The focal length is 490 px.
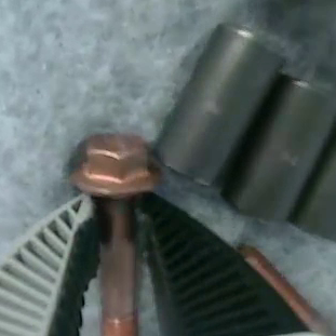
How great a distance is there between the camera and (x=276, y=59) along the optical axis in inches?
4.30

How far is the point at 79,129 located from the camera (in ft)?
0.391

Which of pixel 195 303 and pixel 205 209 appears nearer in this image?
pixel 195 303

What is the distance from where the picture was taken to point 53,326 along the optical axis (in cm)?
8.9

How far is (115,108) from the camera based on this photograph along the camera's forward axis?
11.9cm

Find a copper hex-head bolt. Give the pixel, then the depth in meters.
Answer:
[116,165], 0.111 meters

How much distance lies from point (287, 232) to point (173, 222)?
0.129 feet

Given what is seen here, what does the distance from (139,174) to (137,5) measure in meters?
0.039

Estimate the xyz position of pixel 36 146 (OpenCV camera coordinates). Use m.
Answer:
(-0.032, -0.005, 0.118)

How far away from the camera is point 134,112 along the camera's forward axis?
121 millimetres

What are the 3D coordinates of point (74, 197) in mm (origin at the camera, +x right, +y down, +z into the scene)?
(-24, 7, 123)

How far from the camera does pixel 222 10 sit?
117 mm

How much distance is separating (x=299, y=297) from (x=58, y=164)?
0.256ft

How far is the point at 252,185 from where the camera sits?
118mm

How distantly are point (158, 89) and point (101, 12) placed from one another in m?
0.023

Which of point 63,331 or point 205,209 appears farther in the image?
point 205,209

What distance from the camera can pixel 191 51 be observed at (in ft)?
0.388
